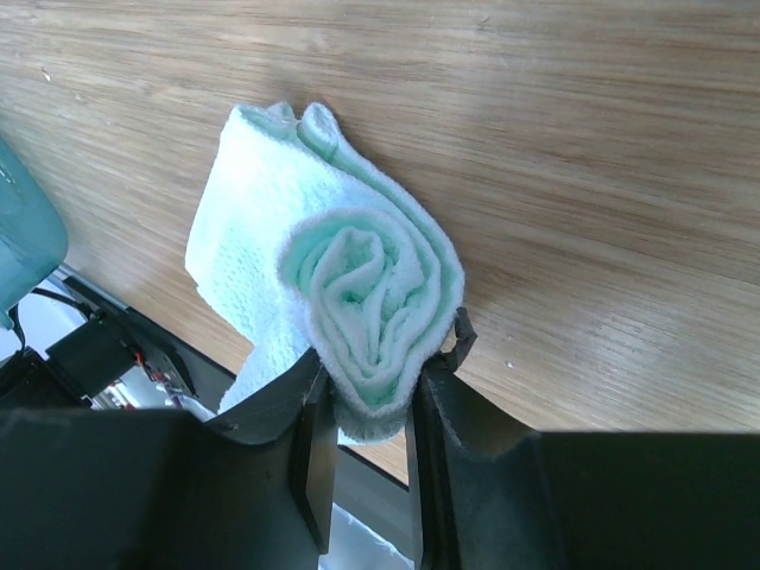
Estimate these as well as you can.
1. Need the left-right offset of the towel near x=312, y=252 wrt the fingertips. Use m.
Something like 0.016 metres to the left.
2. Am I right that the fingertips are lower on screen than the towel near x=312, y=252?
Yes.
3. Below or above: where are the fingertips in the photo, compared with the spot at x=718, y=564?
In the photo, the fingertips are above the spot at x=718, y=564.
